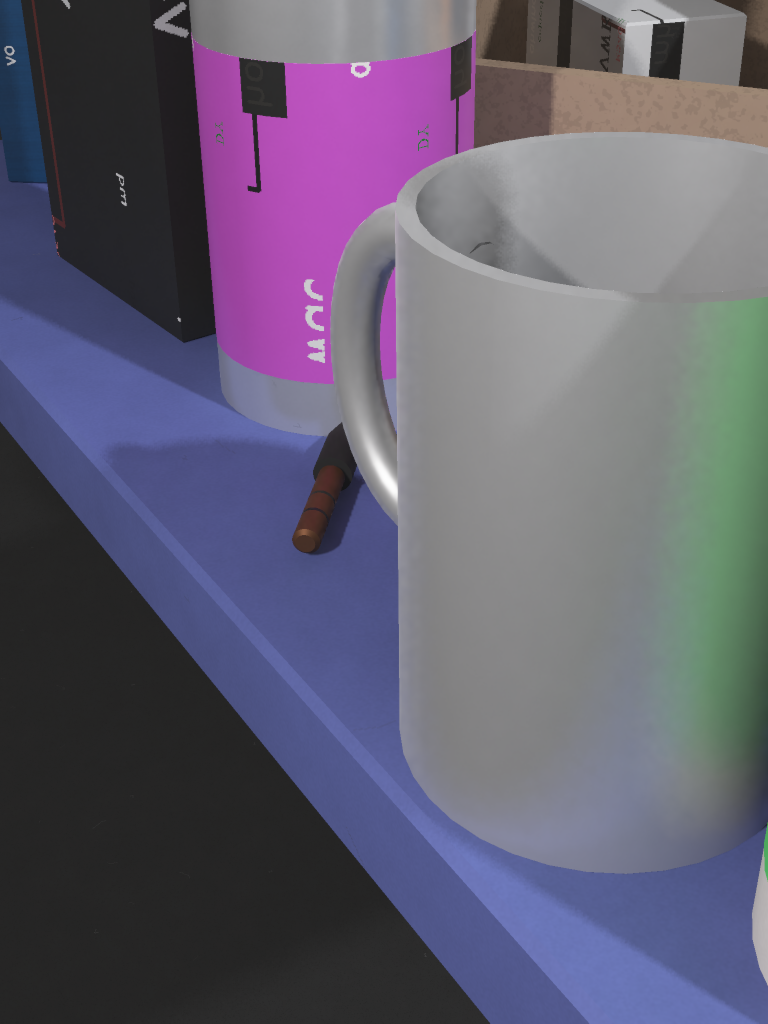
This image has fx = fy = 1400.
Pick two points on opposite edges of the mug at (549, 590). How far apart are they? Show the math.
Real span ≈ 12.1 cm
Opposite edges: (549, 135), (549, 864)
Apparent span = 864 − 135 = 729 px
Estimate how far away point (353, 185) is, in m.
0.322
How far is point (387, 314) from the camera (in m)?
0.341
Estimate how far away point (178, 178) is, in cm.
38.0
